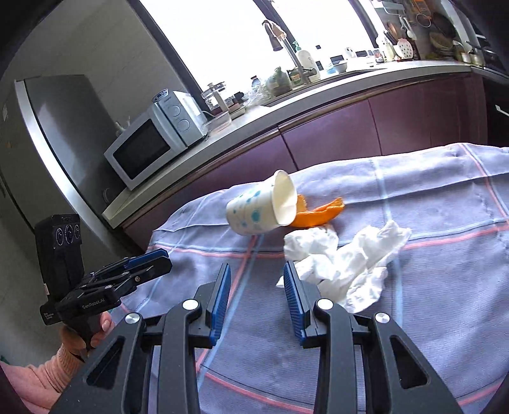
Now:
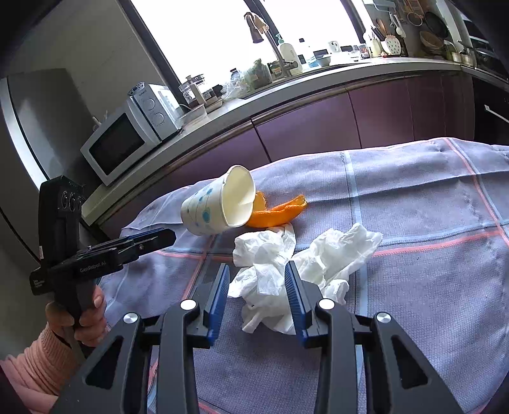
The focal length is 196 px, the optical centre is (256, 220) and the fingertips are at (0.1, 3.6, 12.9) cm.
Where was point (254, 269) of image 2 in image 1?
[308, 261]
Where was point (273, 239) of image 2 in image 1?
[321, 235]
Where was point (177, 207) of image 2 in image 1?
[216, 210]
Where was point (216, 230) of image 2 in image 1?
[264, 229]
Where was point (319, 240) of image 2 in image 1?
[361, 235]
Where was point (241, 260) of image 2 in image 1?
[292, 254]
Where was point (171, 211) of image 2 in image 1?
[208, 213]
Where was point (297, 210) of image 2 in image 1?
[337, 210]
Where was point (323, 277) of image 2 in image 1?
[365, 266]
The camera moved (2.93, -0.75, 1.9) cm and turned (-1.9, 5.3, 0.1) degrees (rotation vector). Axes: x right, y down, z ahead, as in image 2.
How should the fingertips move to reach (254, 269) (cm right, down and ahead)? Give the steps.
Same point in image 1: (308, 261)
Lens distortion: small
Without the rotation = (308, 261) rotated by (1.9, -5.3, -0.1) degrees = (289, 253)
Parallax in x = 289 − 254 = 35 px
Pixels from centre = 289 − 256 = 33 px
Depth = (focal length × move right − pixels from centre × move ahead) / parallax = (196 × 2.93 − 33 × 1.9) / 35 = (574.28 − 62.7) / 35 = 511.58 / 35 = 14.6 cm
Right of the camera = (x − centre x) × depth / focal length = (254 − 256) × 14.6 / 196 = -0.1 cm
Down from the camera = (y − centre y) × depth / focal length = (269 − 220) × 14.6 / 196 = 3.6 cm
From the fingertips = (right, down, depth) − fingertips = (-0.1, 3.6, 14.6) − (0.1, 3.6, 12.9) = (-0.2, 0.0, 1.7) cm
Would the fingertips close on that exact spot? no
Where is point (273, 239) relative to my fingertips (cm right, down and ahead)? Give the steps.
Same point in image 1: (321, 235)
Lens distortion: too large to triangulate
Depth ≈ 16.4 cm
Right of the camera = (x − centre x) × depth / focal length = (273 − 256) × 16.4 / 196 = 1.4 cm
Down from the camera = (y − centre y) × depth / focal length = (239 − 220) × 16.4 / 196 = 1.6 cm
From the fingertips = (right, down, depth) − fingertips = (1.4, 1.6, 16.4) − (0.1, 3.6, 12.9) = (1.3, -2.0, 3.5) cm
Would the fingertips close on that exact spot? no
